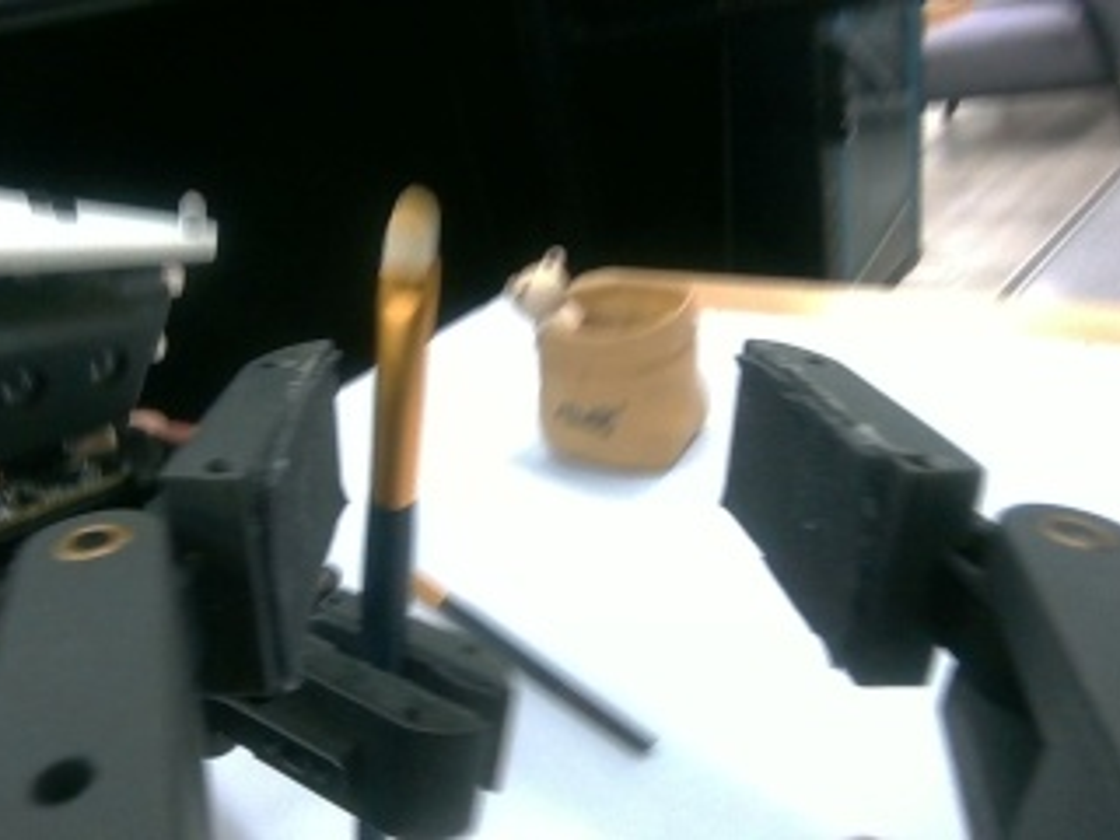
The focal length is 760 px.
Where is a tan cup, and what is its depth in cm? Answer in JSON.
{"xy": [621, 362], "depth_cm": 34.1}
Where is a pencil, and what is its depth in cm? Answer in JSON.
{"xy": [435, 596], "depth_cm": 32.2}
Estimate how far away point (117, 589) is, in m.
0.07
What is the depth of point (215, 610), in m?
0.08
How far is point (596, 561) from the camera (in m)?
0.32
